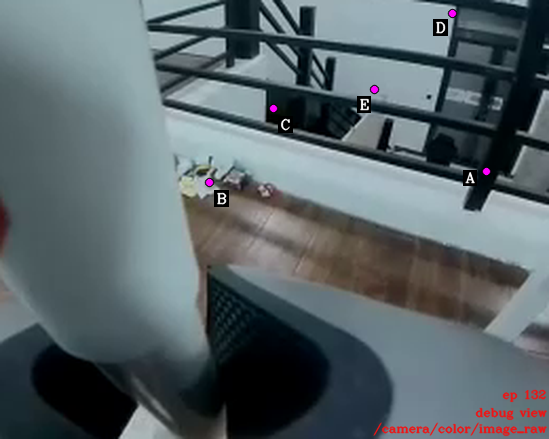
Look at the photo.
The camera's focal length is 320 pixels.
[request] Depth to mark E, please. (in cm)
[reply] Its depth is about 573 cm.
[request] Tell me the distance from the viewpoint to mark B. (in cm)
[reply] That's 128 cm.
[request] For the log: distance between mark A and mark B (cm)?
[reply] Estimated: 98 cm.
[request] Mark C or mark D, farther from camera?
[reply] Mark D is the more distant one.
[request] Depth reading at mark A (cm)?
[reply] Maybe 100 cm.
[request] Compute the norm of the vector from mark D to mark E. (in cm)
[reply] approx 191 cm
